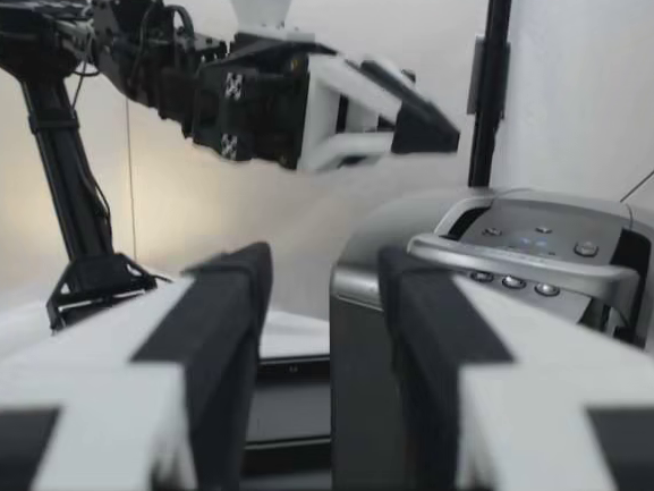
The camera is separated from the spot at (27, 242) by 0.934 meters.
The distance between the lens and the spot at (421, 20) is 0.890 meters.
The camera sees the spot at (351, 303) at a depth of 0.418 meters.
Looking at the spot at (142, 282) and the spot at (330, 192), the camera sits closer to the spot at (142, 282).
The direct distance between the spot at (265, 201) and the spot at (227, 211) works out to 0.054 meters.
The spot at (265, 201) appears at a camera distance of 0.952 meters.
